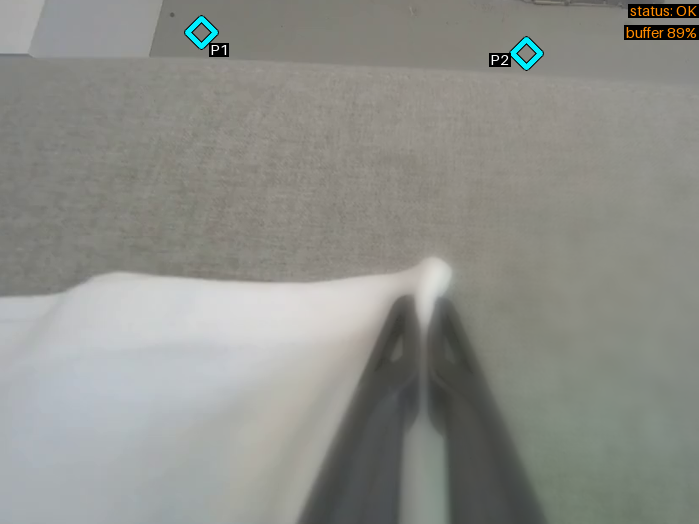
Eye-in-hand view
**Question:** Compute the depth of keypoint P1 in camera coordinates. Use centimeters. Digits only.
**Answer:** 57.7

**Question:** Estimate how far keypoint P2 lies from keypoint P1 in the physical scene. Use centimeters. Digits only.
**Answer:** 42.0

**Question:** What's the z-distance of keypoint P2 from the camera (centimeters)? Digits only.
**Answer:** 50.5

